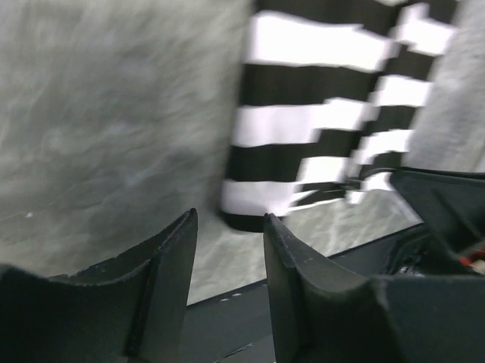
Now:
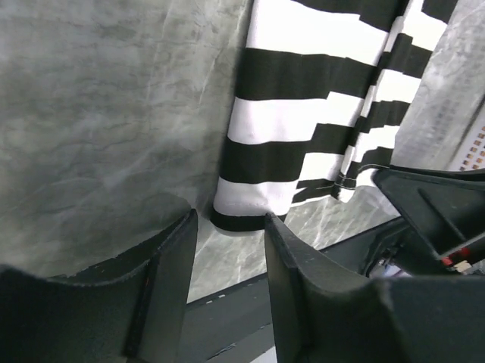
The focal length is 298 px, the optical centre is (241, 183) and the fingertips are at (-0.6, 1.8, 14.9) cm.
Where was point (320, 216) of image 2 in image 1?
[332, 219]
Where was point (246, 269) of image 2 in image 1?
[259, 269]
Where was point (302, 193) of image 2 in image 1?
[312, 196]
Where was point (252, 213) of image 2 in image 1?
[255, 213]
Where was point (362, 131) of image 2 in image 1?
[365, 134]
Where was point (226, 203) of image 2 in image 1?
[230, 202]
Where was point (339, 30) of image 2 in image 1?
[336, 41]
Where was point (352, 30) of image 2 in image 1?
[348, 40]
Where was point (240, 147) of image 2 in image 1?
[242, 150]
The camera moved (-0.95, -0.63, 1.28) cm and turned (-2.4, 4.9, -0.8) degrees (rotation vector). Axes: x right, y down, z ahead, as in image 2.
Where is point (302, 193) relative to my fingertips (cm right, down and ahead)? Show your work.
Same point in image 1: (312, 196)
Lens distortion: small
Without the rotation = (312, 196) rotated by (2.4, -4.9, 0.8) degrees = (285, 184)
Parallax in x = 285 - 302 = -17 px
Pixels from centre = 285 - 241 = 44 px
Depth = (focal length · move right - pixels from centre · move ahead) / parallax = (298 · (-0.95) - 44 · 1.28) / (-17) = (-283.1 - 56.32) / (-17) = -339.42 / (-17) = 20.0 cm
Right of the camera = (x - centre x) · depth / focal length = (302 - 241) · 20.0 / 298 = 4.1 cm
Down from the camera = (y - centre y) · depth / focal length = (193 - 183) · 20.0 / 298 = 0.7 cm
From the fingertips = (right, down, depth) - fingertips = (4.1, 0.7, 20.0) - (-0.6, 1.8, 14.9) = (4.7, -1.1, 5.1) cm
Would closing now pinch that exact spot? no
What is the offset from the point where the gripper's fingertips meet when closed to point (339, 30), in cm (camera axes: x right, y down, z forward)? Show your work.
Same point in image 1: (336, 41)
Lens distortion: small
Without the rotation = (336, 41) rotated by (2.4, -4.9, 0.8) degrees = (312, 30)
Parallax in x = 312 - 339 = -27 px
Pixels from centre = 312 - 241 = 71 px
Depth = (focal length · move right - pixels from centre · move ahead) / parallax = (298 · (-0.95) - 71 · 1.28) / (-27) = (-283.1 - 90.88) / (-27) = -373.98 / (-27) = 13.9 cm
Right of the camera = (x - centre x) · depth / focal length = (339 - 241) · 13.9 / 298 = 4.6 cm
Down from the camera = (y - centre y) · depth / focal length = (30 - 183) · 13.9 / 298 = -7.1 cm
From the fingertips = (right, down, depth) - fingertips = (4.6, -7.1, 13.9) - (-0.6, 1.8, 14.9) = (5.2, -8.9, -1.0) cm
Would closing now pinch that exact spot? no
